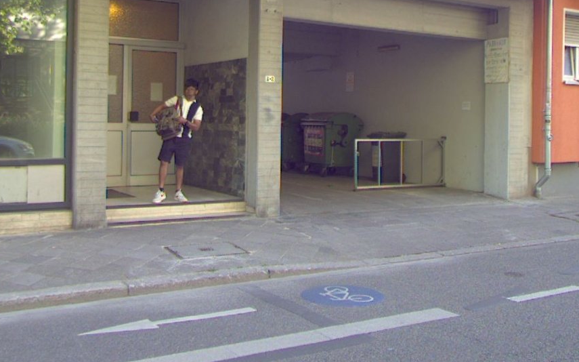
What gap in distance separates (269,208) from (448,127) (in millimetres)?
5416

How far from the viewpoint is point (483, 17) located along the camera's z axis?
12.6m

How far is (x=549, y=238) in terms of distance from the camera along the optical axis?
29.7 feet

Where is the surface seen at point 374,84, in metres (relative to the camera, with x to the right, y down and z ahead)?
(1.96, -2.15, 15.37)

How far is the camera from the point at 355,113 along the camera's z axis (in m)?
15.9

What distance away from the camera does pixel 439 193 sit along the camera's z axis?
11.9 meters

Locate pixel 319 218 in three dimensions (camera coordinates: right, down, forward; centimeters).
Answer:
(40, 49, 938)

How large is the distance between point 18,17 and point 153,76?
2.34 metres

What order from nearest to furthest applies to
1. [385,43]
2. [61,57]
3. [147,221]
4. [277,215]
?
[61,57], [147,221], [277,215], [385,43]

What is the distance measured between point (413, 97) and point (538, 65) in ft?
9.14

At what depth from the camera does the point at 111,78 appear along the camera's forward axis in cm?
1073

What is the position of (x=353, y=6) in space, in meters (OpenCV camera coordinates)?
(1.06, -2.77, 10.88)

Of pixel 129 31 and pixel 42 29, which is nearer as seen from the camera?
pixel 42 29

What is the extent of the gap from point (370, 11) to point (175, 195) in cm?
453

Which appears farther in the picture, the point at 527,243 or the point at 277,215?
the point at 277,215

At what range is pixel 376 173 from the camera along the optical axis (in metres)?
14.5

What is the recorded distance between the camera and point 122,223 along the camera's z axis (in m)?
8.31

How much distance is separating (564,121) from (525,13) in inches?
84.3

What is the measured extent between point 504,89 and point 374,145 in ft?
10.4

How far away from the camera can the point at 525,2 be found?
1233 cm

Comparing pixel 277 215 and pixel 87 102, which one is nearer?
pixel 87 102

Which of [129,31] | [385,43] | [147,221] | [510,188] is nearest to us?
[147,221]

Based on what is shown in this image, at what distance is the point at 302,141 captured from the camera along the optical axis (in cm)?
1601
